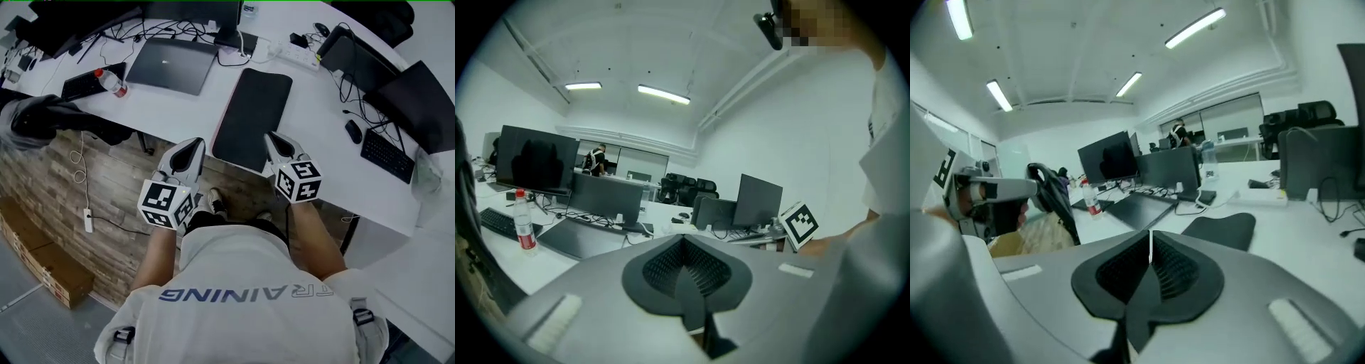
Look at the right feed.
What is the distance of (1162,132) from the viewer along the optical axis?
179.51 inches

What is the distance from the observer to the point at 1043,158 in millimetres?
3192

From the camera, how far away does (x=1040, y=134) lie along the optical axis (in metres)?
3.10

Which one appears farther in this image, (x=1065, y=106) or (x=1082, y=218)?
(x=1065, y=106)

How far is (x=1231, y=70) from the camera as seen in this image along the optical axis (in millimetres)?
1653

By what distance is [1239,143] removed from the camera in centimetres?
196.5

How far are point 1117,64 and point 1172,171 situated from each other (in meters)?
3.53

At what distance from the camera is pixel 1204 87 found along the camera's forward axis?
236.2 centimetres

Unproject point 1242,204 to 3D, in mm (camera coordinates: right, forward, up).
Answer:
(400, 378, -96)

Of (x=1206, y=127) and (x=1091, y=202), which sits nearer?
(x=1091, y=202)

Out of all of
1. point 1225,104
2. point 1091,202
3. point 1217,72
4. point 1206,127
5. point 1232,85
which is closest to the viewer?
point 1091,202

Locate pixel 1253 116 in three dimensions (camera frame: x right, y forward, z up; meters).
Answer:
(2.767, 1.945, 1.541)

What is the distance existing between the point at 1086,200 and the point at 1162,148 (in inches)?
161.29

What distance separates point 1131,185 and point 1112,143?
1.335ft

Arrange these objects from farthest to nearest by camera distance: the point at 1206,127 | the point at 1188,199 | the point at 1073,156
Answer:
the point at 1073,156
the point at 1206,127
the point at 1188,199

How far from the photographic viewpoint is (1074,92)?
326.4 centimetres

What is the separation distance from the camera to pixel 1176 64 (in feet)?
8.30

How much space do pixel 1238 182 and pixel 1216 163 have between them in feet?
0.55

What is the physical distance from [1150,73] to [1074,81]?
7.373ft

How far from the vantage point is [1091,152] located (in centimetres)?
106.5

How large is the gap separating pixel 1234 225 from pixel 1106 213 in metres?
0.62

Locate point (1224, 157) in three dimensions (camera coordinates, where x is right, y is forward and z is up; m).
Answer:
(2.441, 2.923, 0.673)

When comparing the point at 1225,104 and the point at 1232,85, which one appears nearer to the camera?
the point at 1232,85
